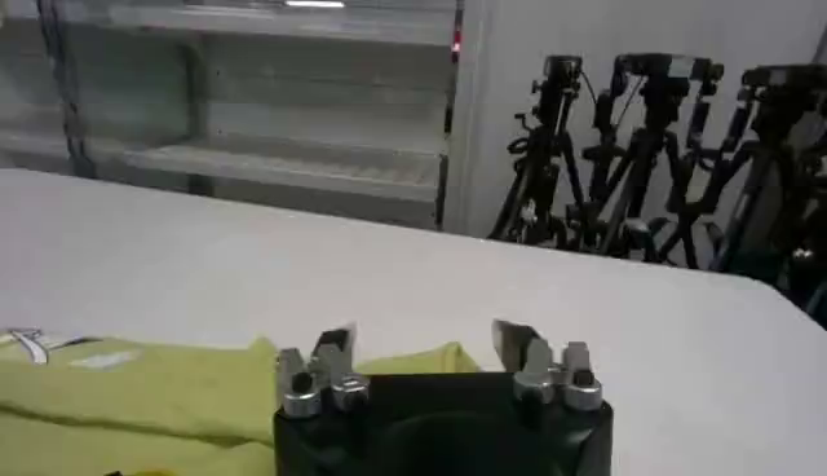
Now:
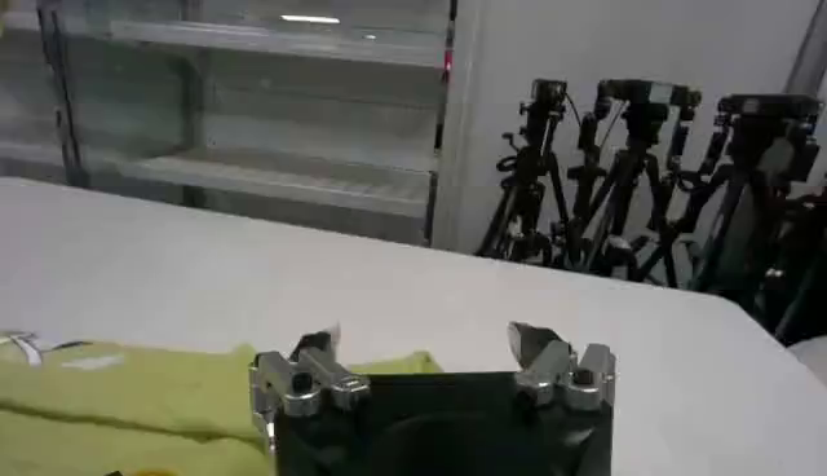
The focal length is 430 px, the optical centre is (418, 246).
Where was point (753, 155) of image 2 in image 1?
[780, 131]
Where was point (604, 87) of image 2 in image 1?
[621, 62]
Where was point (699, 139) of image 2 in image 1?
[721, 114]
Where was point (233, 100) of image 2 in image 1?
[237, 86]
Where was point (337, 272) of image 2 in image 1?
[352, 260]
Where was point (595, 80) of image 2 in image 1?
[612, 55]
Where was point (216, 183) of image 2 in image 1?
[223, 171]
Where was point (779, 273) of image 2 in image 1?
[808, 254]
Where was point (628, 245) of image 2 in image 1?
[646, 227]
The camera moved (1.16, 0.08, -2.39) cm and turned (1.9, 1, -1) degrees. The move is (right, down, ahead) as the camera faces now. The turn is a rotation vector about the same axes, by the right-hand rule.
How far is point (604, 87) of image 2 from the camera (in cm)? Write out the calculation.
Match in image 1: (621, 62)
Lens distortion: small
Without the rotation = (621, 62) rotated by (-1.9, -1, 1) degrees = (612, 83)
Shift in x = 612 - 604 = 8 px, too small to triangulate
Depth ≈ 106.7 cm
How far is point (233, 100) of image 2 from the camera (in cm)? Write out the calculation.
Match in image 1: (237, 86)
Lens distortion: small
Without the rotation = (237, 86) rotated by (-1.9, -1, 1) degrees = (233, 98)
Shift in y = 98 - 100 = -2 px, too small to triangulate
Depth ≈ 148.7 cm
